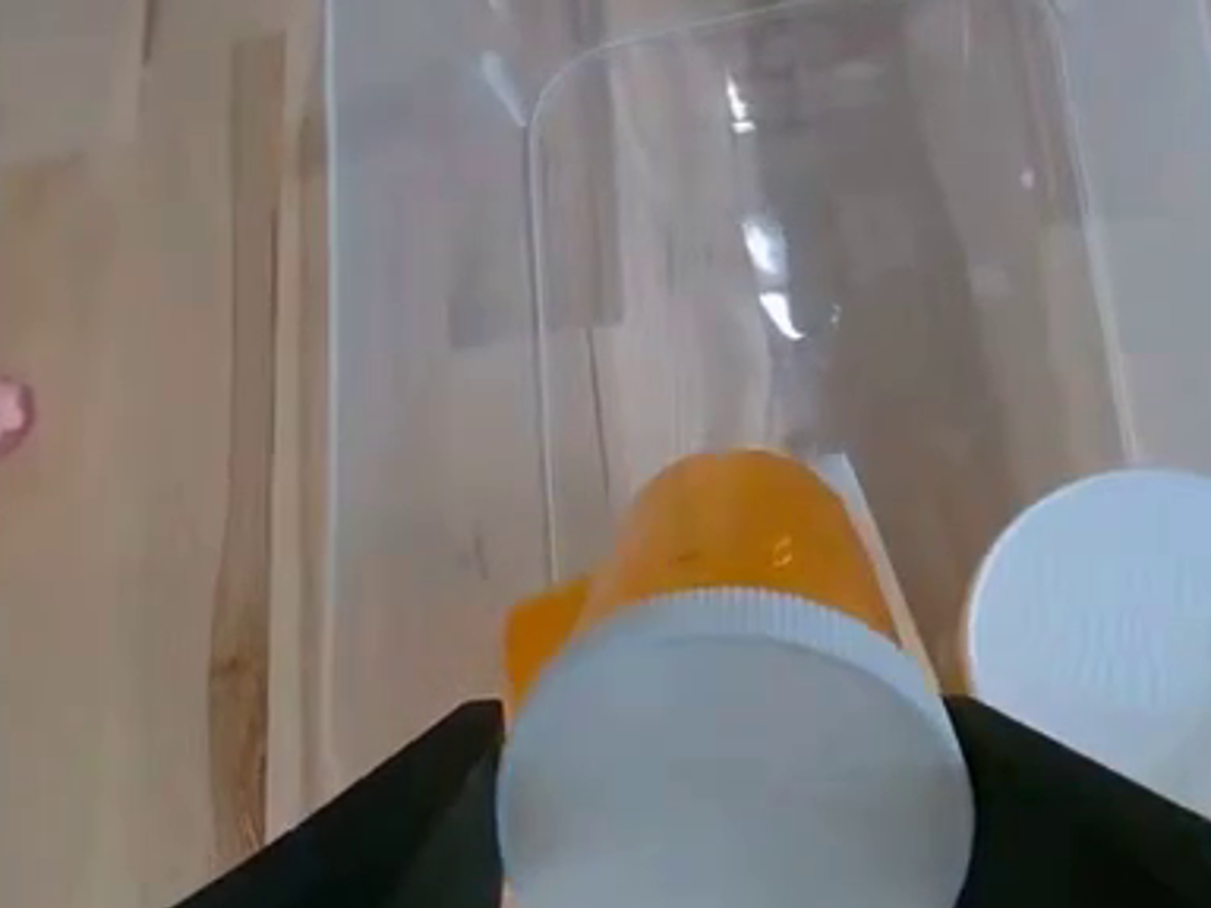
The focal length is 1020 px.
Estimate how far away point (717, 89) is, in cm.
23.0
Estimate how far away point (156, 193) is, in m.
0.27
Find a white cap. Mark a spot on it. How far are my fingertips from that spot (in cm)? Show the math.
Where the fingertips would meet: at (734, 740), depth ≈ 10.9 cm
White cap: at (736, 792), depth ≈ 9.0 cm
Ahead = object depth - fingertip depth = 9.0 - 10.9 = -1.9 cm
Right of the fingertips ≈ -0.2 cm
Down from the fingertips ≈ 0.2 cm
Distance = √(ahead² + right² + down²) = √((-1.9)² + (-0.2)² + 0.2²) = 1.9 cm
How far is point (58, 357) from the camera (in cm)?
26.3
